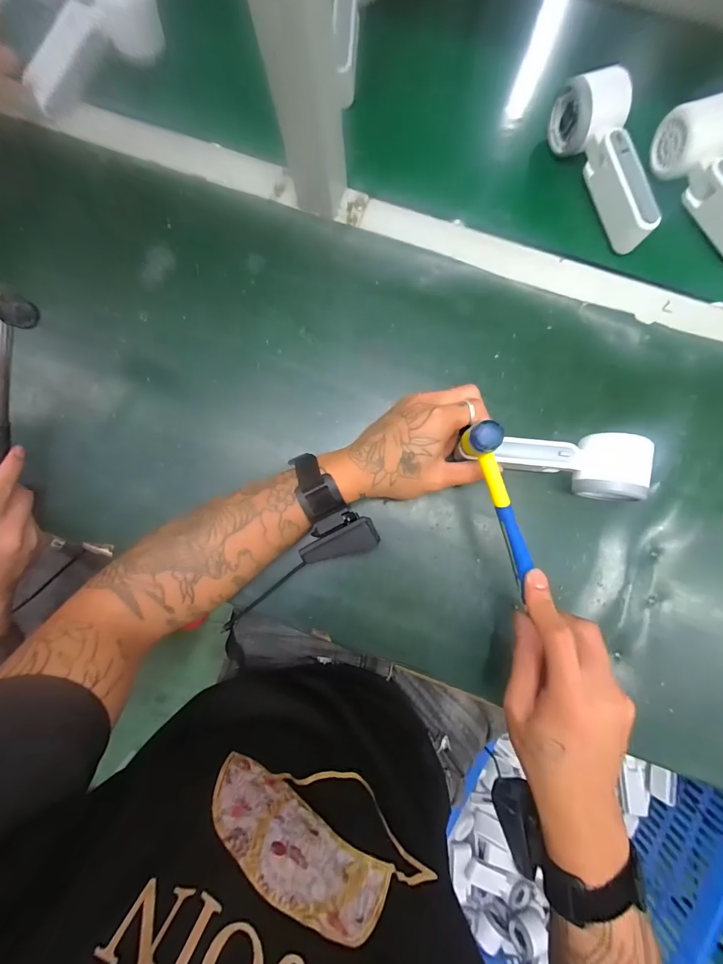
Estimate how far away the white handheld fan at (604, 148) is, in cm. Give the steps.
Edges: (583, 73), (624, 255)
True size ≈ 18.0 cm
Size in the image = √((624 − 583)² + (255 − 73)²) = 187 px
Focal length ≈ 390 px
Distance = focal length × true size / size in the image = 390 × 18.0 / 187 = 37.5 cm
